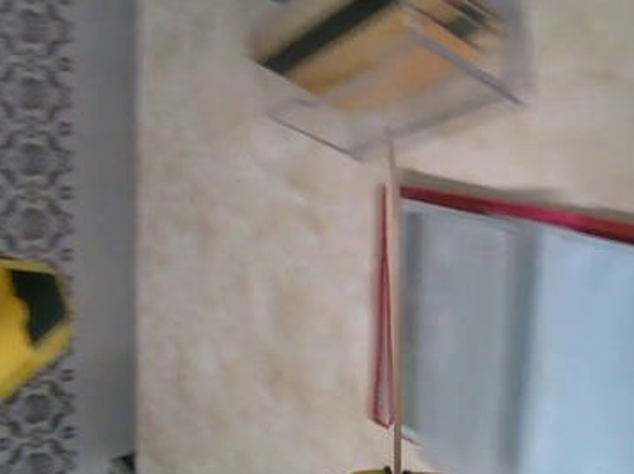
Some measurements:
distance camera the surface at (563, 442)
(A) 430 millimeters
(B) 102 millimeters
(C) 209 millimeters
(D) 49 millimeters
(C)
Let me know the depth of the surface at (66, 451).
(A) 716 millimeters
(B) 1508 millimeters
(A)
depth from camera for the surface at (283, 212)
(A) 389 millimeters
(B) 201 millimeters
(A)
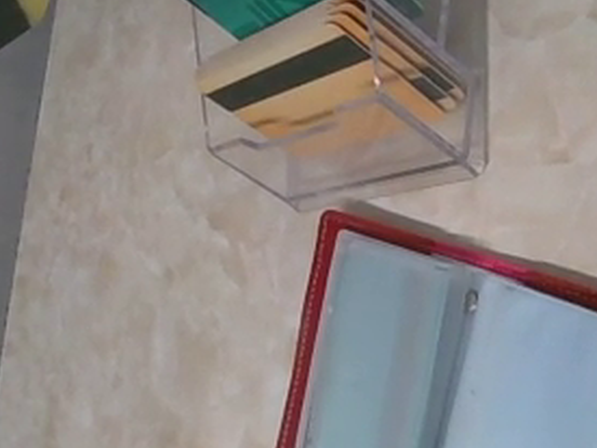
distance camera the surface at (150, 87)
(A) 220 millimeters
(B) 331 millimeters
(C) 497 millimeters
(C)
Let me know the depth of the surface at (548, 111).
(A) 261 millimeters
(B) 538 millimeters
(C) 375 millimeters
(A)
depth from camera for the surface at (277, 113)
(A) 1234 millimeters
(B) 633 millimeters
(C) 325 millimeters
(C)
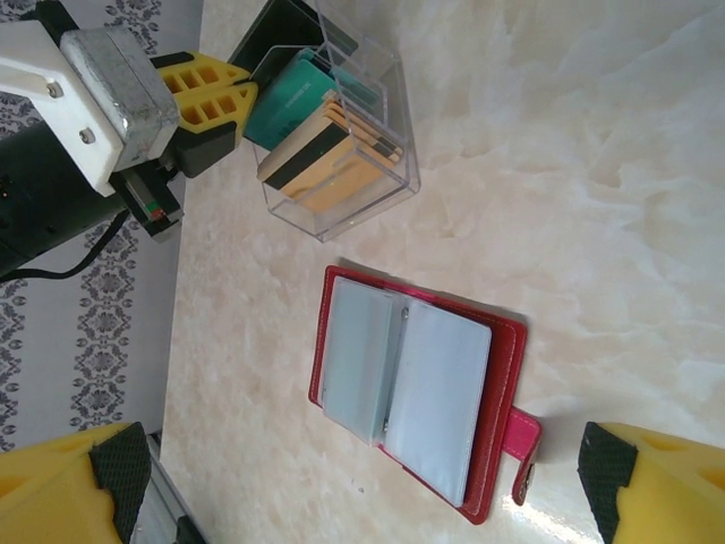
distance camera the surface at (688, 50)
(A) 735 millimeters
(B) 165 millimeters
(C) 348 millimeters
(B)
Let me know the depth of the surface at (590, 192).
(A) 112 millimeters
(B) 190 millimeters
(C) 66 millimeters
(B)
depth from camera for the surface at (560, 190)
(A) 113 millimeters
(B) 200 millimeters
(C) 63 millimeters
(B)
